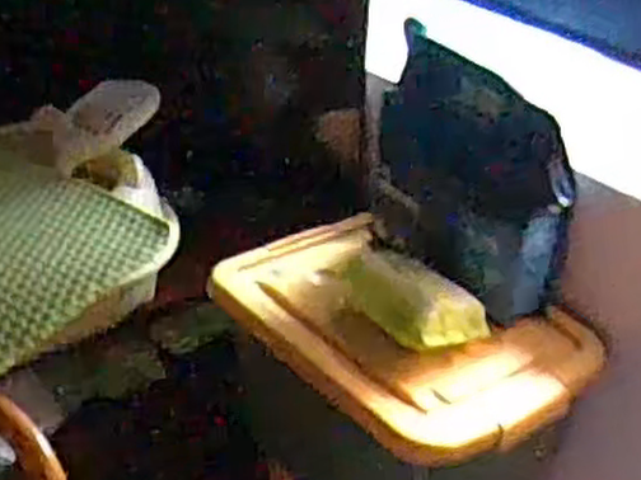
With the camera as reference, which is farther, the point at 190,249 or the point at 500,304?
the point at 190,249

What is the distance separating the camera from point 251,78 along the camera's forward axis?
1.38 m

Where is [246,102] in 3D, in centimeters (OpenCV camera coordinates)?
(-10.3, -19.3, 139.1)

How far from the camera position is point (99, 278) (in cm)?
104.5

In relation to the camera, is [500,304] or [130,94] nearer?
[500,304]

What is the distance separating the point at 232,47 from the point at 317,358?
0.49 meters

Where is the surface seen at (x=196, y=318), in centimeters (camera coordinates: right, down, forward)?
(-19.0, 12.2, 152.9)

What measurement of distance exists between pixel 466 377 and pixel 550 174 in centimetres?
24.6

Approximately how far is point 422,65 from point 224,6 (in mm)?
333

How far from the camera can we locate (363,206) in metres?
1.39

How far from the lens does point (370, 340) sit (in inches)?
43.91

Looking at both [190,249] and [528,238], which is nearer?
[528,238]

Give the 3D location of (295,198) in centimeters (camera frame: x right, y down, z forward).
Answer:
(-3.4, -5.9, 141.6)

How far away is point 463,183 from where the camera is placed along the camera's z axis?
113.3 cm

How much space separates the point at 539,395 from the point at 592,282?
0.22 m

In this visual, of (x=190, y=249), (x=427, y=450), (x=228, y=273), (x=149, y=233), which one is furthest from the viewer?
(x=190, y=249)

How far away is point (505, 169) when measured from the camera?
109.5cm

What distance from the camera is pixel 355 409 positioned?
106.8cm

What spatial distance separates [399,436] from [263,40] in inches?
24.33

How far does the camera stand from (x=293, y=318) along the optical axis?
115.2 centimetres

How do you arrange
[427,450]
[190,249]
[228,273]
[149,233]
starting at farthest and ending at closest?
[190,249]
[228,273]
[149,233]
[427,450]

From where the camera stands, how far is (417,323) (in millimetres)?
1073

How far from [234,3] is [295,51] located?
0.10m
